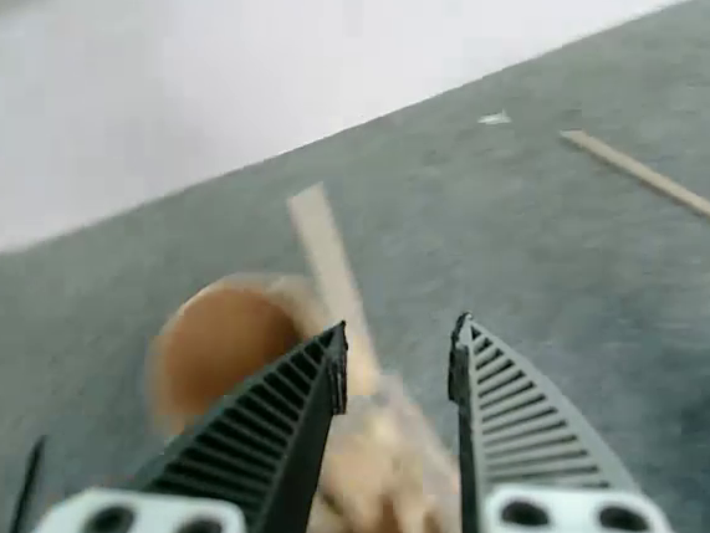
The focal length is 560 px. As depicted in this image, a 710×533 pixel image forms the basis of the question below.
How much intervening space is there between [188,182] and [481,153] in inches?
11.25

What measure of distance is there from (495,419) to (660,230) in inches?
13.31

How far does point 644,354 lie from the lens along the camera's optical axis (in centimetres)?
34.6

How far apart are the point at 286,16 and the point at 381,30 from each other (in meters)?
0.073

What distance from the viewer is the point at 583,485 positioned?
0.081 meters

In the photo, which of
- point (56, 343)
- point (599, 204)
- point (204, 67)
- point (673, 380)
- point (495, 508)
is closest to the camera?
point (495, 508)

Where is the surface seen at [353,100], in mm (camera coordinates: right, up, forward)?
(-1, 145, 487)

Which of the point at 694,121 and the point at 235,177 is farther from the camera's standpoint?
the point at 235,177

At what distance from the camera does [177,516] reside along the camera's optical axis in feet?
0.247

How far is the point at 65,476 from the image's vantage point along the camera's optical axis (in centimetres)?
43.6

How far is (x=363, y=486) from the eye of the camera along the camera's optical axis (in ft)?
1.185

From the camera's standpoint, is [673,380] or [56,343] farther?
[56,343]

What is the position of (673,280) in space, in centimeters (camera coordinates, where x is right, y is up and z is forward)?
(20.4, -0.9, 36.0)

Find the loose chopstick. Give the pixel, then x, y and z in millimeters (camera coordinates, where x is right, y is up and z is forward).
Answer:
(662, 188), at (213, 54, 388)

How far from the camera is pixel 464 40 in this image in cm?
44.5

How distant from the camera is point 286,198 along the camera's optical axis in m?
0.487

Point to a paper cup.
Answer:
(219, 348)

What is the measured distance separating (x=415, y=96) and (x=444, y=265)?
16.8 cm

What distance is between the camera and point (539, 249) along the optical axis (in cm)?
39.7
